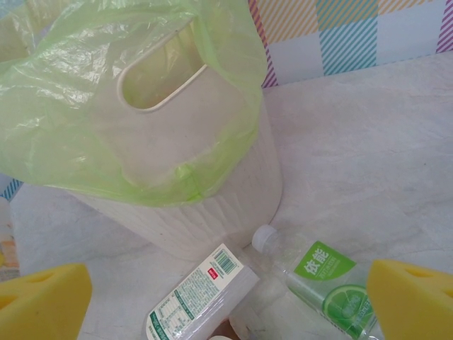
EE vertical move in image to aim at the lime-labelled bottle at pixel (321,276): down
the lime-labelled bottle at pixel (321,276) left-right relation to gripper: right
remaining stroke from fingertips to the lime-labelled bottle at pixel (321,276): 118 millimetres
